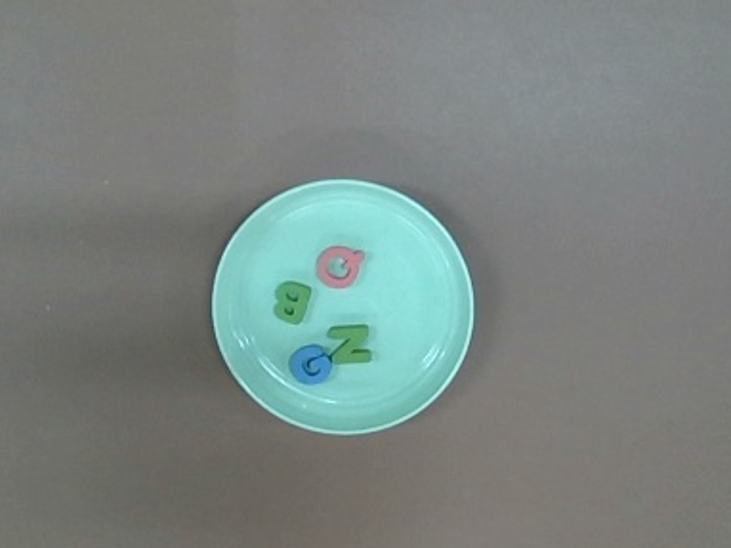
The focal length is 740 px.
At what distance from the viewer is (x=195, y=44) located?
556 mm

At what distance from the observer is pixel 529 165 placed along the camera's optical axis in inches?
22.04

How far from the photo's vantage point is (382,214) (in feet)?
1.858

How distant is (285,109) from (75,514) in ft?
1.262

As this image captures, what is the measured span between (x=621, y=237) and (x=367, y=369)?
0.732 ft

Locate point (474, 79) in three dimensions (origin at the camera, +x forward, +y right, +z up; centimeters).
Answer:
(55.1, 8.1, 14.4)

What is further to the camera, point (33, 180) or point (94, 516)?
point (94, 516)

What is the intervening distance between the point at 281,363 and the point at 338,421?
0.064 meters

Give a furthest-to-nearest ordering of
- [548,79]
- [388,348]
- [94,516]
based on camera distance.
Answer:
[94,516], [388,348], [548,79]

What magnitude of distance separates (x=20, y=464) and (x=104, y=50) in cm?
34.7

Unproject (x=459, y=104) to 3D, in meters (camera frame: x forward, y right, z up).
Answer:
(0.554, 0.070, 0.126)

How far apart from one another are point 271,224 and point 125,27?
0.180m

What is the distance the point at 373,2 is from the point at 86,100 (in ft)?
0.744

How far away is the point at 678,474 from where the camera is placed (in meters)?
0.596

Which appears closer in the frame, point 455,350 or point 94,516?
point 455,350

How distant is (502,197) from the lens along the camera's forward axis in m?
0.565

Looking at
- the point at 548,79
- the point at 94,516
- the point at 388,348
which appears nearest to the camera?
the point at 548,79

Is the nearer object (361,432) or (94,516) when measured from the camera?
(361,432)

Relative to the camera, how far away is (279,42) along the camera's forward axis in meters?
0.553

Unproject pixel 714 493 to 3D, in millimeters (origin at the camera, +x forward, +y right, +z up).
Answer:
(598, 292, -183)

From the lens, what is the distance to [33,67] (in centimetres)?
56.5

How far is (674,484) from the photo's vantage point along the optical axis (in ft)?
1.963

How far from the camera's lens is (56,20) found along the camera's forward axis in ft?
1.831
